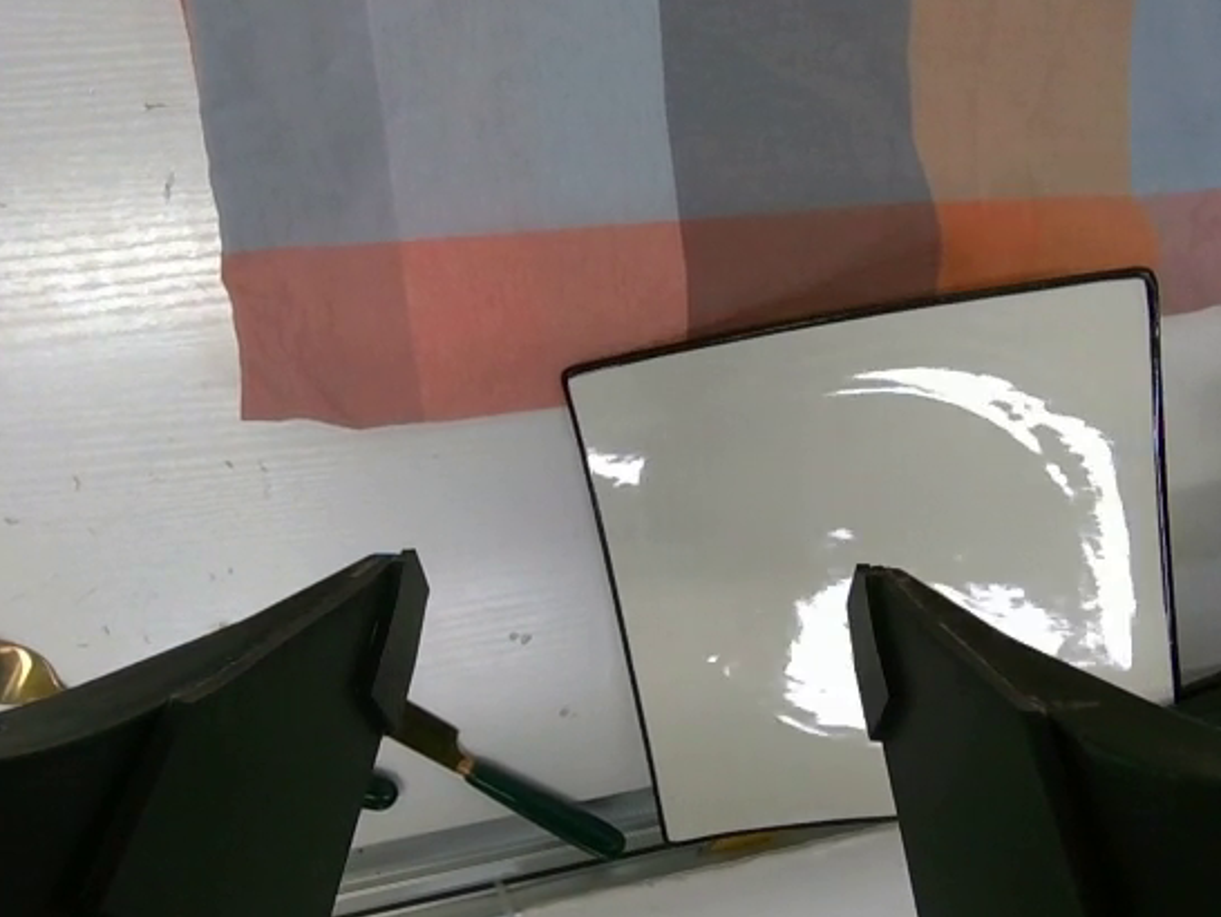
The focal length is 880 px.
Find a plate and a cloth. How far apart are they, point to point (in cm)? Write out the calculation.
Plate: pixel (967, 441), depth ≈ 34.0 cm
Cloth: pixel (510, 159), depth ≈ 31.3 cm
Gap across the image ≈ 19.9 cm
Depth gap = 34.0 - 31.3 = 2.7 cm
Total distance = sqrt(gap across the image^2 + depth gap^2) = sqrt(19.9^2 + 2.7^2) = 20.1 cm
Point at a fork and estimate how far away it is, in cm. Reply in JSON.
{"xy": [3, 674], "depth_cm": 32.1}
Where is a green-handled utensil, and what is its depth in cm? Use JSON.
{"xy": [426, 732], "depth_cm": 36.7}
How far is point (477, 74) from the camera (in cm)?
30.4
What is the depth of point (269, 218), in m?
0.295
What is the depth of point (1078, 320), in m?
0.316
